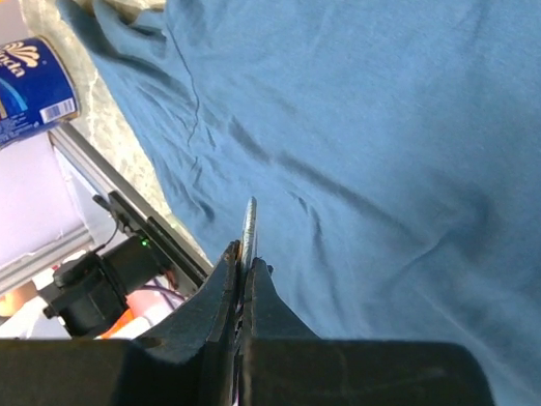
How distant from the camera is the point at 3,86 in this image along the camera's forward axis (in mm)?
425

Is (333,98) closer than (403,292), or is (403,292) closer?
(333,98)

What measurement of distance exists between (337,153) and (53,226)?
0.74 metres

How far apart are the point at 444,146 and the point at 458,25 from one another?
0.05m

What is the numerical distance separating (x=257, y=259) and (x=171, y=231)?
14.52 inches

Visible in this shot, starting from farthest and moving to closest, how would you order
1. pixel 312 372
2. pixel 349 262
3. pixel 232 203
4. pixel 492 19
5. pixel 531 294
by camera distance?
pixel 232 203 > pixel 349 262 > pixel 531 294 > pixel 492 19 > pixel 312 372

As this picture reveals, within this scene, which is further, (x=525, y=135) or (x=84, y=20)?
(x=84, y=20)

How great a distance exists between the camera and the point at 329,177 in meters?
0.23

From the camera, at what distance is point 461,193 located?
7.05 inches

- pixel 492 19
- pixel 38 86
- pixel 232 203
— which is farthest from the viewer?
pixel 38 86

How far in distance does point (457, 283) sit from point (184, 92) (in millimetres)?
220

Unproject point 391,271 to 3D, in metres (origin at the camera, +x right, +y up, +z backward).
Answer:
(0.069, -0.039, -0.233)

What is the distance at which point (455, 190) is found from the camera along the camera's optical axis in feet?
0.59

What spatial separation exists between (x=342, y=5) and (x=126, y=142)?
1.064ft

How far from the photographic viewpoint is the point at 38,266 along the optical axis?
0.77 m

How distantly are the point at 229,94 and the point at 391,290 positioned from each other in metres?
0.16

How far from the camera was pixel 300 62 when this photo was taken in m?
0.21

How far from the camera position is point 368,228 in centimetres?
23.0

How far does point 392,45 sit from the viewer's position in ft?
0.56

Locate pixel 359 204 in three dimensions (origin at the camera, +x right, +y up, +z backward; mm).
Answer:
(49, -1, -228)

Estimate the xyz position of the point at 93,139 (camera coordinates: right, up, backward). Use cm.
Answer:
(-22.9, 8.2, -52.2)

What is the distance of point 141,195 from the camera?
0.49 metres

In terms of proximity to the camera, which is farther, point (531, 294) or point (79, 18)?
point (79, 18)
